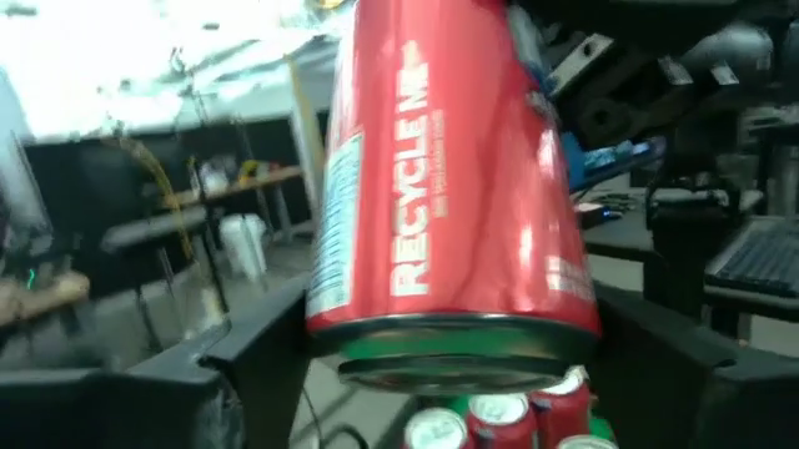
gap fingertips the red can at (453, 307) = 4.0 centimeters
